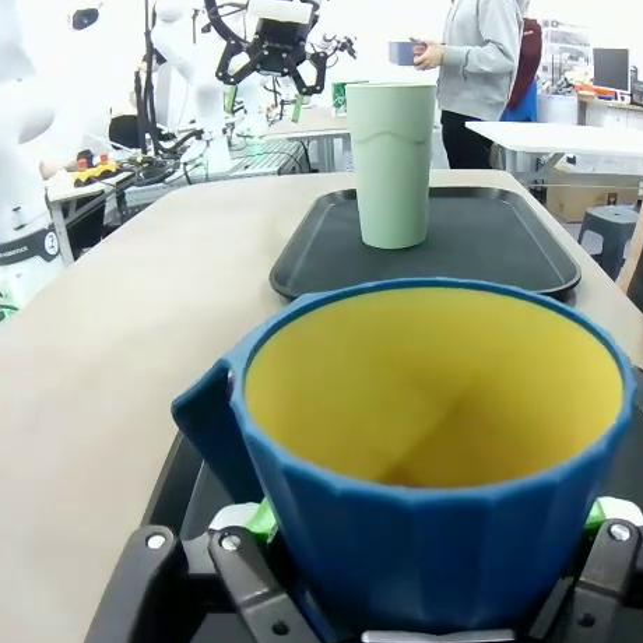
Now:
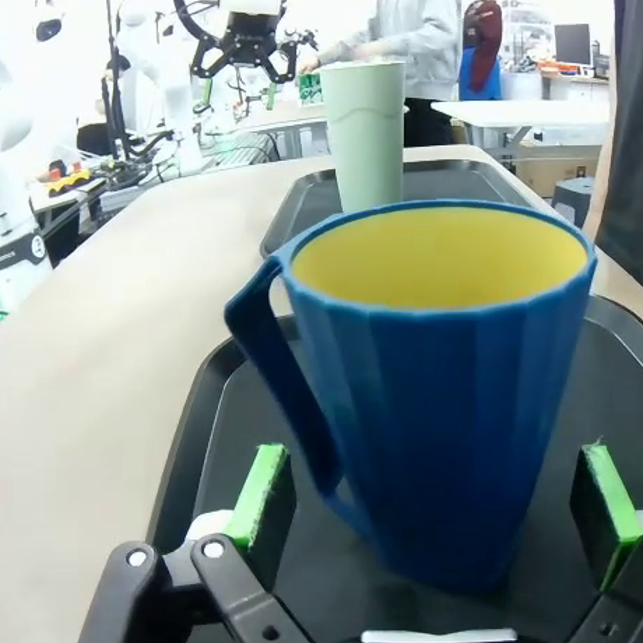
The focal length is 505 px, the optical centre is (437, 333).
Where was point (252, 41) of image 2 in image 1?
[280, 49]
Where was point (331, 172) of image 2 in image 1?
[354, 193]
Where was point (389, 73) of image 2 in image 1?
[418, 96]
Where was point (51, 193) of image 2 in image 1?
[76, 183]
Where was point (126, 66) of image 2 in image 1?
[161, 60]
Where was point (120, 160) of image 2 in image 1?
[149, 154]
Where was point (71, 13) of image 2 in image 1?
[109, 3]
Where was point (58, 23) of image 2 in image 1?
[94, 12]
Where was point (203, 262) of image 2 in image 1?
[210, 283]
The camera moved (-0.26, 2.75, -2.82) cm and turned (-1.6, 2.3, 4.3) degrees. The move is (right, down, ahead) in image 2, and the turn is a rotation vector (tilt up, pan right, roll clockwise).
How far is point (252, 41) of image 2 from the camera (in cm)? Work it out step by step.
Same point in image 1: (280, 49)
Lens distortion: too large to triangulate
Depth by eye: about 57.2 cm
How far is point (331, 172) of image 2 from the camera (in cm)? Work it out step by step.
Same point in image 1: (354, 193)
Lens distortion: too large to triangulate
Depth by eye: about 67.5 cm
